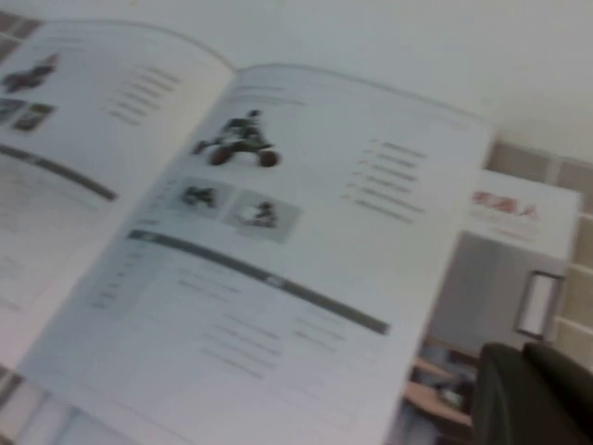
what's the real distance point (99, 391) to point (46, 362)
Tell me briefly. Looks like 4 cm.
distance camera point (18, 301)
Answer in a sentence. I'd estimate 36 cm.
Estimate depth: point (99, 391). Tell me briefly. About 30 cm.
For point (316, 175) and point (46, 362), whose distance to the camera is larger? Answer in a sentence. My answer is point (316, 175).
From where this photo was taken, how far away is point (308, 219)? Tell me briefly. About 35 cm from the camera.
Judging from the image, how far is point (18, 301) from point (144, 302)? Tell me briefly. Around 9 cm.
